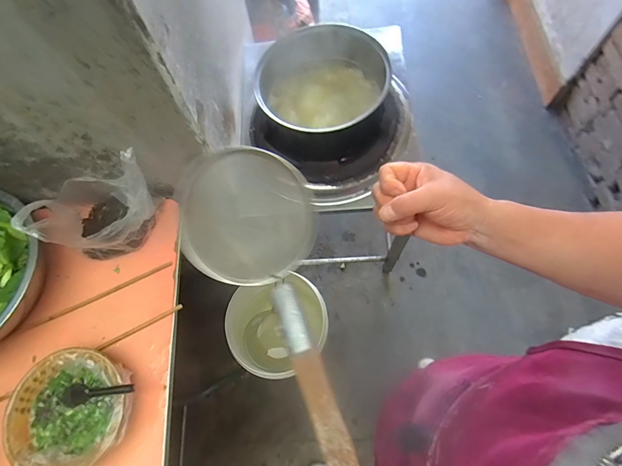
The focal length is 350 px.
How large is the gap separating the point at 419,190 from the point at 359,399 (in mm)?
1137

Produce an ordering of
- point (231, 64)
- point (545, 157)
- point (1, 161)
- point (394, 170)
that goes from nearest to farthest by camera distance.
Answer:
point (394, 170) → point (1, 161) → point (231, 64) → point (545, 157)

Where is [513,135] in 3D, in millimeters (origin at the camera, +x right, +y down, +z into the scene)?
(899, -434, 1605)

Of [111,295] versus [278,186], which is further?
[111,295]

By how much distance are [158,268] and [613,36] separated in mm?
1624

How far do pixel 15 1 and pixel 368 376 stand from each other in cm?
132.8

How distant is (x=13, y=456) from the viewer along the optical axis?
535 mm

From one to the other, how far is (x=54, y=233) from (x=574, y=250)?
27.77 inches

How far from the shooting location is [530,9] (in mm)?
1681

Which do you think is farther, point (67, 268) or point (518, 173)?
point (518, 173)

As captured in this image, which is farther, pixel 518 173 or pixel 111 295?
pixel 518 173

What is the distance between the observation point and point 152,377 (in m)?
0.654

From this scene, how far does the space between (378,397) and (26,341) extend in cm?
107.6

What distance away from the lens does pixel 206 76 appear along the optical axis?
2.134ft

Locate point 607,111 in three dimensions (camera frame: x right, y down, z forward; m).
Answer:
(1.055, -0.434, 1.299)

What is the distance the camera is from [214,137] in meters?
0.678

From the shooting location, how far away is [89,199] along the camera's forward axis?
2.384 feet

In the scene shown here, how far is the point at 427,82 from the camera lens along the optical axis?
1.727 meters

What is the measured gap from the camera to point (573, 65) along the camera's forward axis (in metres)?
1.447

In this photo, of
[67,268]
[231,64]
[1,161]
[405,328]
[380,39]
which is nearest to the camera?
[1,161]

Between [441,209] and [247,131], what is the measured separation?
0.666 m

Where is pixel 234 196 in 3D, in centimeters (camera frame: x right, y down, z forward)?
(-11.7, -5.5, 52.9)

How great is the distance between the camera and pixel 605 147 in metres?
1.328
